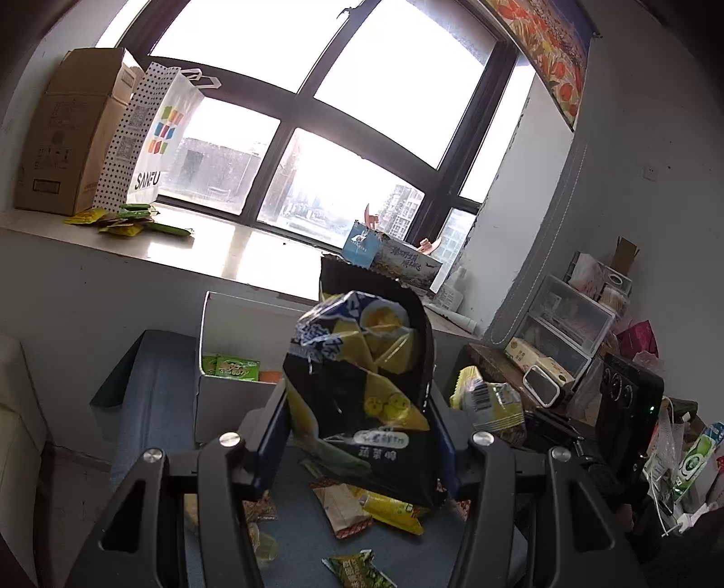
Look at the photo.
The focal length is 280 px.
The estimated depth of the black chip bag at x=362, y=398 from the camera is 90 mm.
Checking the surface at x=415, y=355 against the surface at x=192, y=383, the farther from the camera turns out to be the surface at x=192, y=383.
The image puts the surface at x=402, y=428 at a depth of 85 mm.
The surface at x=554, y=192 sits 698 mm from the camera.
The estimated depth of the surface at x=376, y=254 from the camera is 915 mm.
